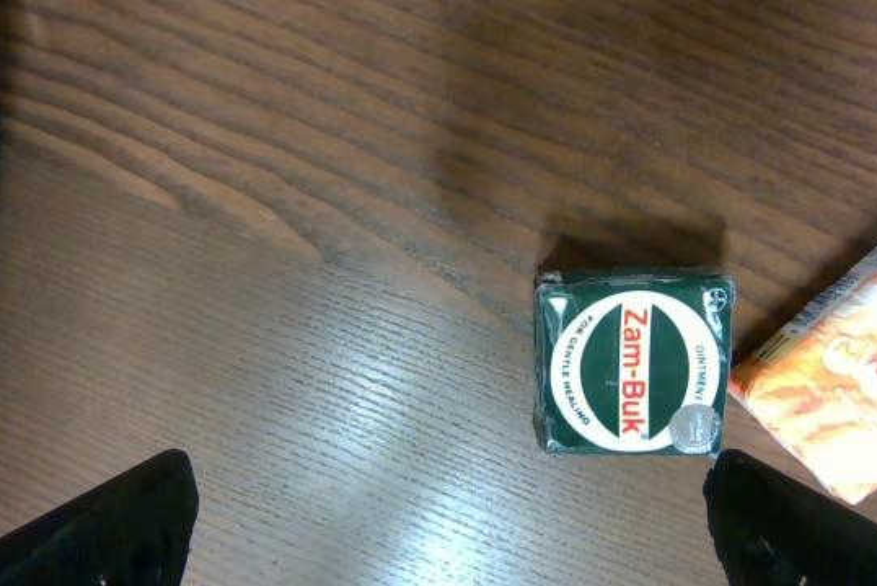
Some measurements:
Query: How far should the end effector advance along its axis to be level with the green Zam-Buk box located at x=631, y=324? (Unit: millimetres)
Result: 80 millimetres.
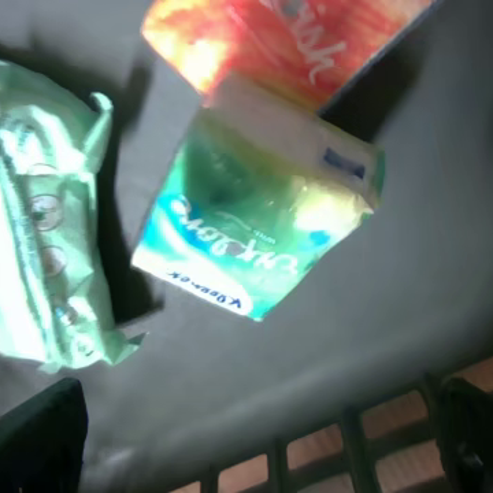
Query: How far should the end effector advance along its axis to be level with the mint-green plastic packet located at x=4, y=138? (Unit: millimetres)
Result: 57 millimetres.
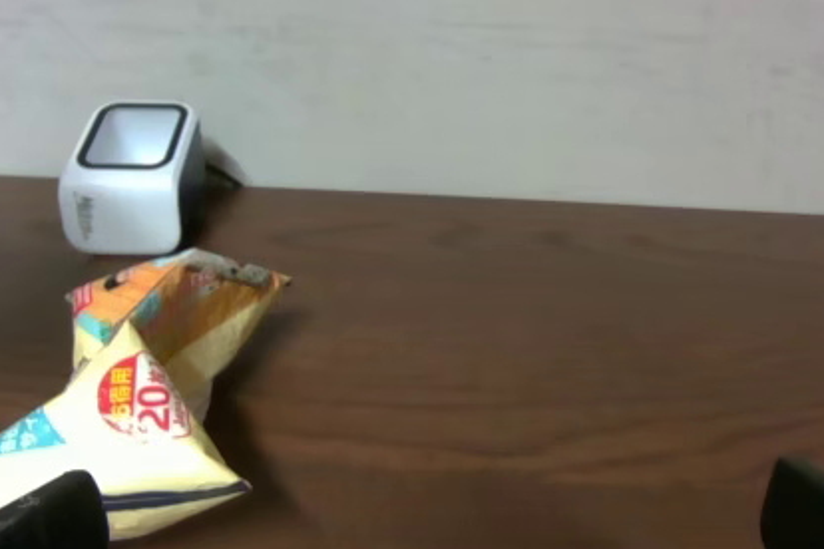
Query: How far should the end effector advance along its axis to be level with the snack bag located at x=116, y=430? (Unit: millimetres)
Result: 115 millimetres.
